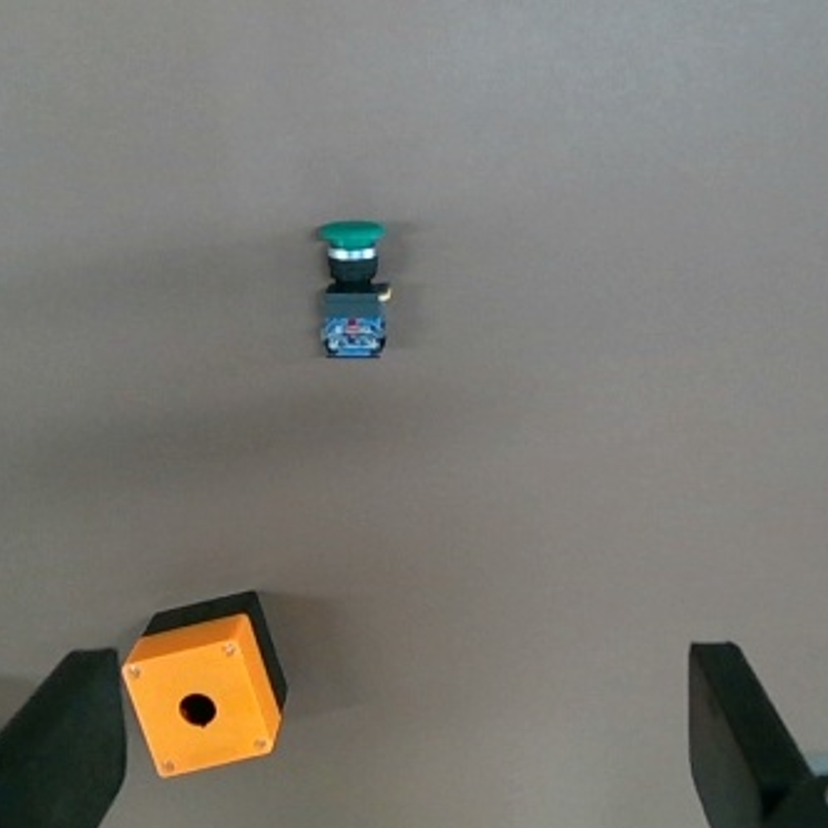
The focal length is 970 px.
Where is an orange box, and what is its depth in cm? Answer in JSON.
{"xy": [202, 675], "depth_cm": 57.9}
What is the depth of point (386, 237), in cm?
58.8
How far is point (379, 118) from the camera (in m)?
0.57
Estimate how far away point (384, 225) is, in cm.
58.6
